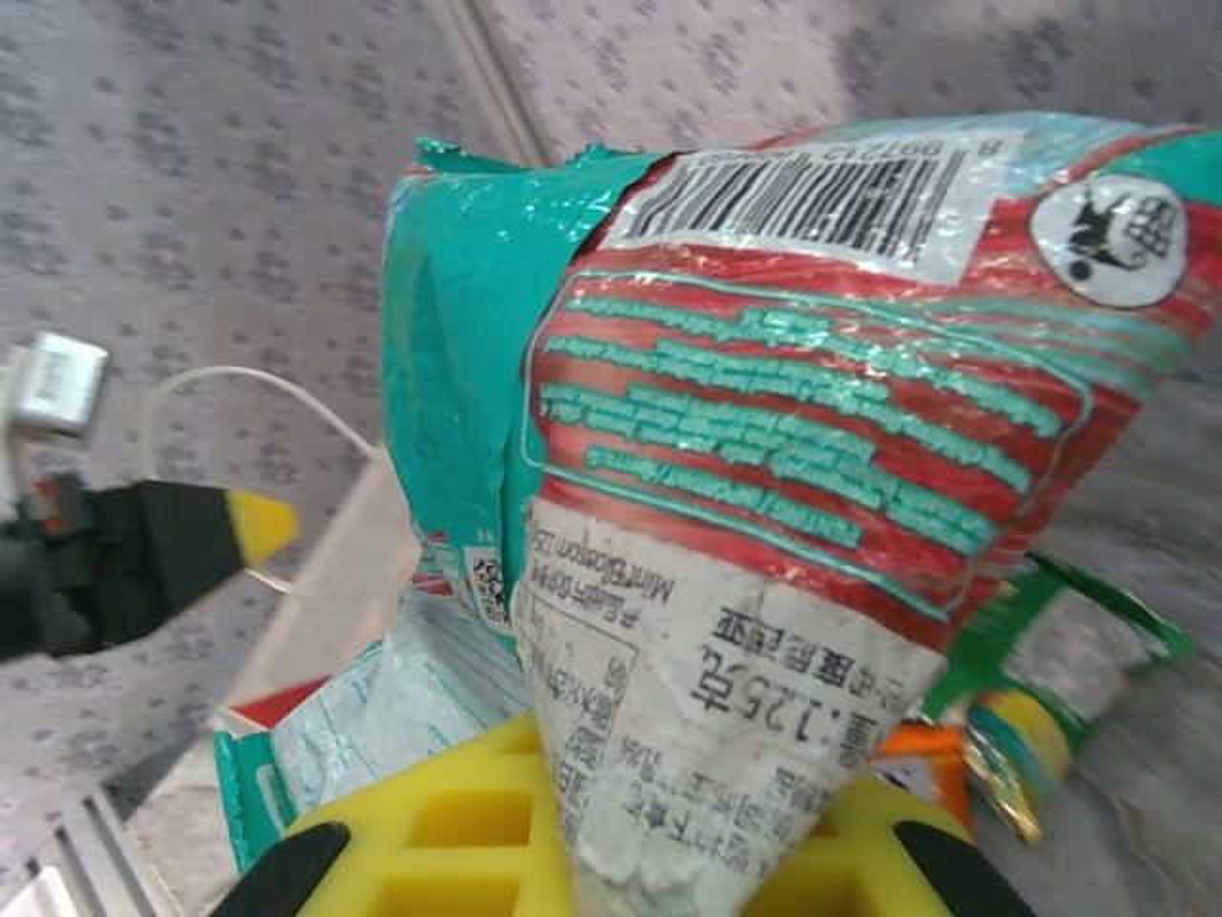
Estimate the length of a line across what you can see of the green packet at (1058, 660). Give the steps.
Physical size: about 13.8 cm
Opposite edges: (971, 770), (1117, 588)
Size in pixels = sqrt((1117 - 971)^2 + (770 - 588)^2) = 233 px
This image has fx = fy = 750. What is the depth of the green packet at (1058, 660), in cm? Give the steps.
Depth = focal length * physical size / size in pixels = 750 * 13.8 / 233 = 44.4 cm
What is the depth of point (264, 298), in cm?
65.1
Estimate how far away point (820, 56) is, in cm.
53.2
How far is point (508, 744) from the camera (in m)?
0.079
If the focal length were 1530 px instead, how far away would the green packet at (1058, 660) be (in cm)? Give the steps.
Depth = focal length * physical size / size in pixels = 1530 * 13.8 / 233 = 90.6 cm
